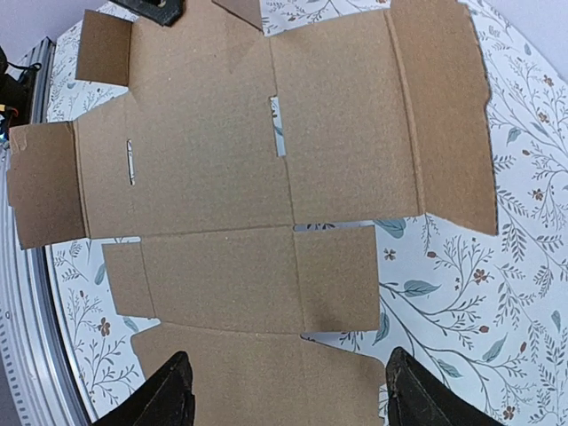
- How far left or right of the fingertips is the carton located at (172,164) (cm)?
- Close to 6.6 cm left.
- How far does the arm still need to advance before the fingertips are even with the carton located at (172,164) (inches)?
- Approximately 4.0 in.
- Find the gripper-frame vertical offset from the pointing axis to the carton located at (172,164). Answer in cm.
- Go 4.2 cm up.
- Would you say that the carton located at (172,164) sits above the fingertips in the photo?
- Yes.
